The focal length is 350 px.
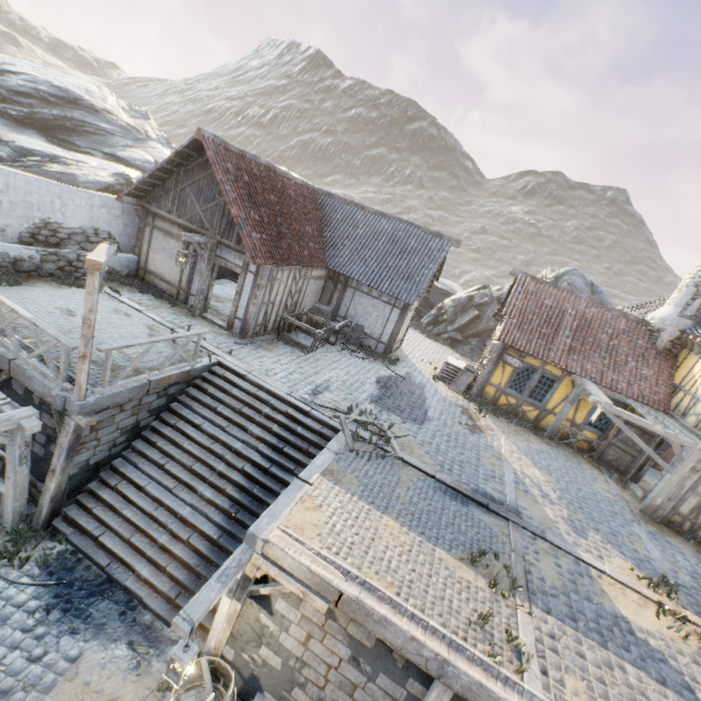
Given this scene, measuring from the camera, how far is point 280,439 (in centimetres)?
951

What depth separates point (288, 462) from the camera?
9.09 m

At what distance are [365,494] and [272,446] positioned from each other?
2.97 metres

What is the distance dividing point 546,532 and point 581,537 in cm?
132

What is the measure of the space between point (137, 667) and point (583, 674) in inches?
302

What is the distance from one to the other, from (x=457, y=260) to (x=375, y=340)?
53.8 meters

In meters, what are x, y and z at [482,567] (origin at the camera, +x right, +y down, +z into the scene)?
(2.64, 4.35, 7.02)

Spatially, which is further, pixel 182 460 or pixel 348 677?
pixel 182 460

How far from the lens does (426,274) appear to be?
15.3 meters

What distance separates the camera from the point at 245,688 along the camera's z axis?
6414mm

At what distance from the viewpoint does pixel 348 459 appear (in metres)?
8.65

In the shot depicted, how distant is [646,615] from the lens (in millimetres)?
7430

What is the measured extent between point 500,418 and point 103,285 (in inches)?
566

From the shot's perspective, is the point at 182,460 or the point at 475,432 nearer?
the point at 182,460

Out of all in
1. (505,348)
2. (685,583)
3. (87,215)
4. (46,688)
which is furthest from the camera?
(505,348)

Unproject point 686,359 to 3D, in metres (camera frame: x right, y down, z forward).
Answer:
(12.96, 0.36, 13.53)

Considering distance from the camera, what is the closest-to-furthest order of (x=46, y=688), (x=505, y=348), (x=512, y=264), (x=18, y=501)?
1. (x=46, y=688)
2. (x=18, y=501)
3. (x=505, y=348)
4. (x=512, y=264)

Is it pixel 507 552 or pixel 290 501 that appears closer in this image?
pixel 290 501

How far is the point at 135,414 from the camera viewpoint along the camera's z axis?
8719 mm

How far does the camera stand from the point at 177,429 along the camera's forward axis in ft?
30.9

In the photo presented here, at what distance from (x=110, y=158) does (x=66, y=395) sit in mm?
20045

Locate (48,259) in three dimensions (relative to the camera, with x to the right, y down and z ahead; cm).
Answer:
(-987, -299, 1147)

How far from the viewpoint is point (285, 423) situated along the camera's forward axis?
9.66 metres
